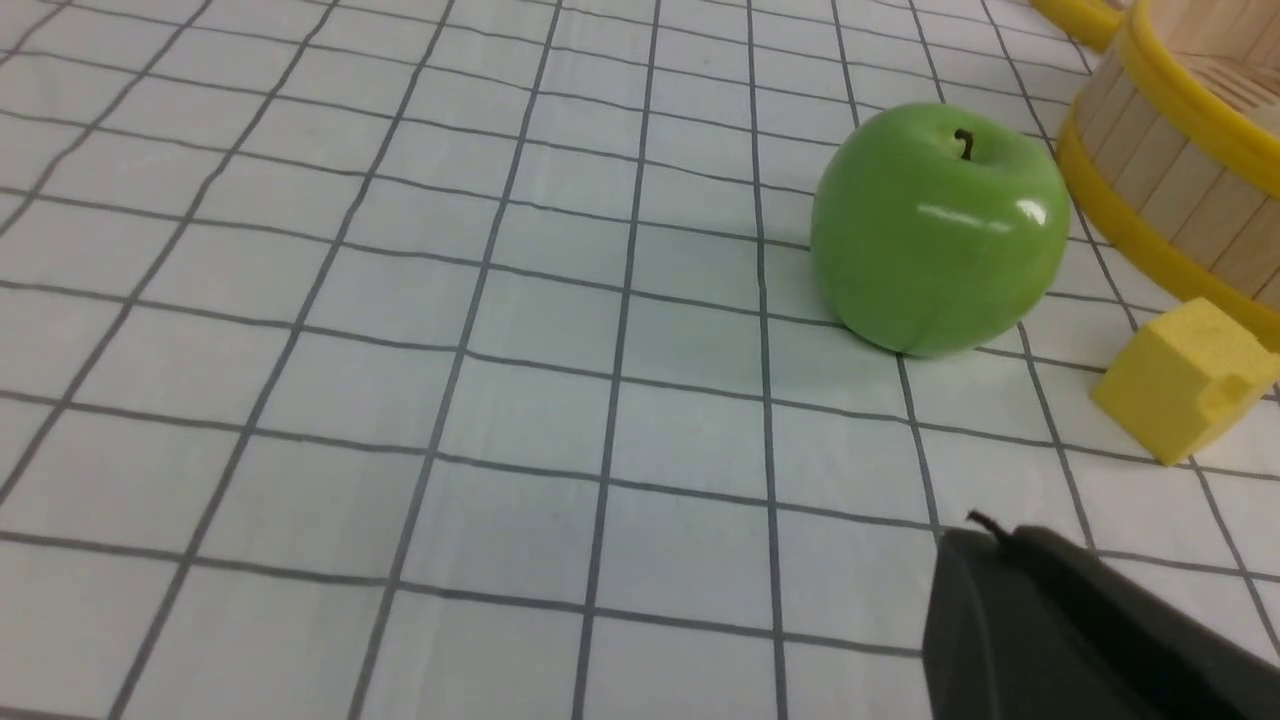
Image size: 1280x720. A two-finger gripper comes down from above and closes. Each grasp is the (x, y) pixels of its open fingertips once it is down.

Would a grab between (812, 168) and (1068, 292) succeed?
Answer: Yes

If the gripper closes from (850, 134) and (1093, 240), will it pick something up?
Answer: No

